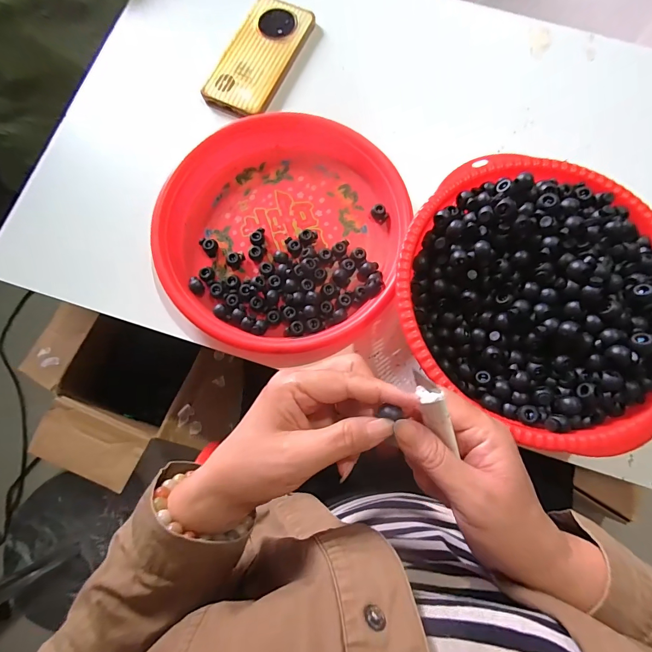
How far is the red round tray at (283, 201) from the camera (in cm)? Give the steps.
Endpoints: (150, 223), (410, 223)
Actual span ≈ 26.8 cm
Span in pixels = 410 - 150 = 260 px
Focal length ≈ 370 px
Distance = focal length * actual span / span in pixels = 370 * 26.8 / 260 = 38.1 cm
